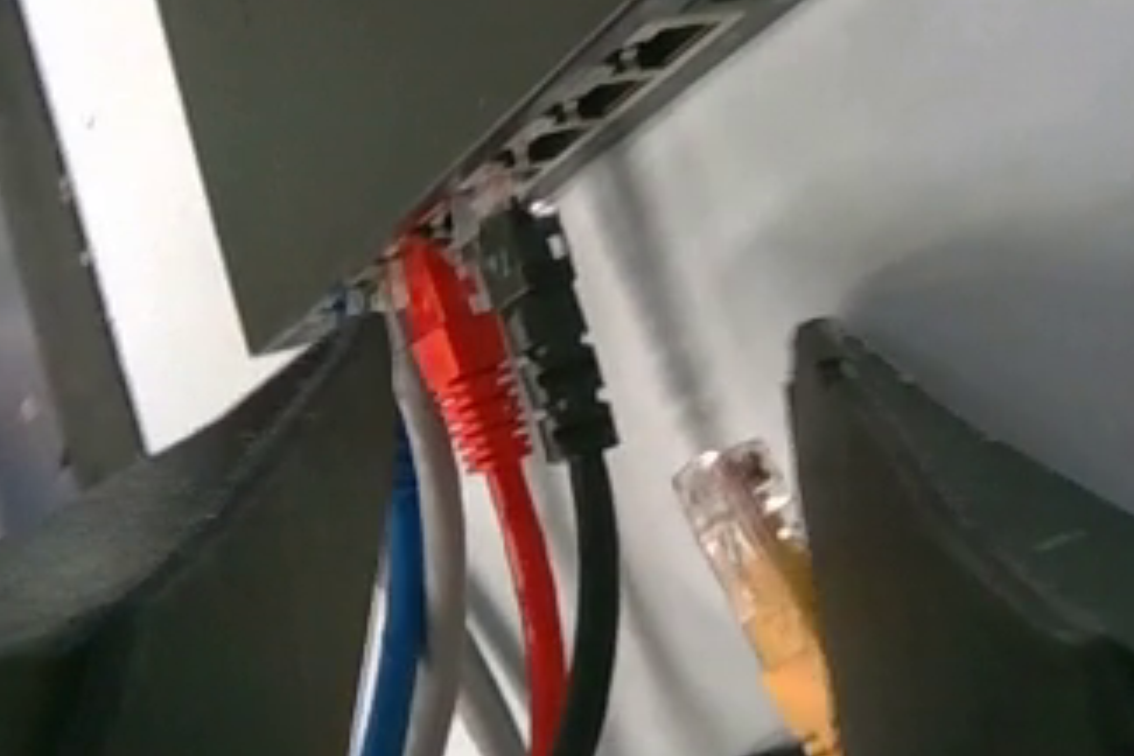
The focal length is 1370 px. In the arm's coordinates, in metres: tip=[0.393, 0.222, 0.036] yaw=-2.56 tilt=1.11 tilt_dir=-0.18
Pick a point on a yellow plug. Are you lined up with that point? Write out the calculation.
Yellow plug: at (743, 551)
Going straight down, the gripper lands at: (738, 311)
Gap right in the picture ≈ 0.018 m
Gap up in the picture ≈ -0.019 m
Picture right, in the arm's axes = (cos(yaw), sin(yaw)) = (cos(-2.56), sin(-2.56)) = (-0.836, -0.549)
Picture up, in the arm's axes = (-sin(yaw), cos(yaw)) = (0.549, -0.836)
Move = gap right · picture right + gap up · picture up = 0.018 · (-0.836, -0.549) + (-0.019) · (0.549, -0.836) = (-0.025, 0.006) m
Target = tip + move = (0.393, 0.222) + (-0.025, 0.006) = (0.368, 0.228) m
Distance to move = √((-0.025)² + 0.006²) = 0.026 m
Lined up (within 0.02 m)? 0.026 ≥ 0.02, so no
